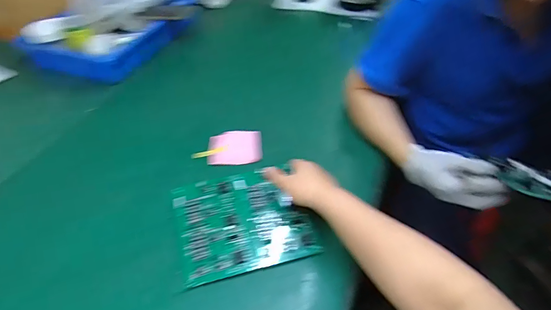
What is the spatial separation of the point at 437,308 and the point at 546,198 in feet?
0.810

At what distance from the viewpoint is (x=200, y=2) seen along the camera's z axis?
1177 millimetres

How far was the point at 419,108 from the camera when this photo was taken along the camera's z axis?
2.678 ft

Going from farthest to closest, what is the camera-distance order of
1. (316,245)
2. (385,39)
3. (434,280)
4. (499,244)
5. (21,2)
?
(499,244), (21,2), (385,39), (316,245), (434,280)

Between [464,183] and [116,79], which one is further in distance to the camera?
[116,79]

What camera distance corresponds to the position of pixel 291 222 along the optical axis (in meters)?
0.568

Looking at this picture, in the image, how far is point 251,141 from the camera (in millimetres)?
715

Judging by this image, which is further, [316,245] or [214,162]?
[214,162]

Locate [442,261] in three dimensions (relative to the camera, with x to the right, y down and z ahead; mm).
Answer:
(167, 106, 365)

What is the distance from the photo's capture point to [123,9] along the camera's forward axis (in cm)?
99.5

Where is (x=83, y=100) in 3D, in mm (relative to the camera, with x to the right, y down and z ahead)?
(-440, -125, 827)

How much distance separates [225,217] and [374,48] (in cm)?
41.9

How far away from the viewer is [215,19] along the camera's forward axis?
43.37 inches

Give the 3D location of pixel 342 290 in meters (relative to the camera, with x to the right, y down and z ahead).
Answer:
(0.092, 0.187, 0.502)

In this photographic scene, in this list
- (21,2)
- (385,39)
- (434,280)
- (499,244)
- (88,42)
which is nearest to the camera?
(434,280)

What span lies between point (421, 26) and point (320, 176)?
35.4 centimetres

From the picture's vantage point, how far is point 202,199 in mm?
583

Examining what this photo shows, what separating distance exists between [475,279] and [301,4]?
105.5cm

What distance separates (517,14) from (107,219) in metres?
0.809

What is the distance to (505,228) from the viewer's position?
1.039m

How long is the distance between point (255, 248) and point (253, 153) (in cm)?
21.2

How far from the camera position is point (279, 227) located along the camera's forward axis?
1.834 ft

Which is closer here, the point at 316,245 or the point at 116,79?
the point at 316,245
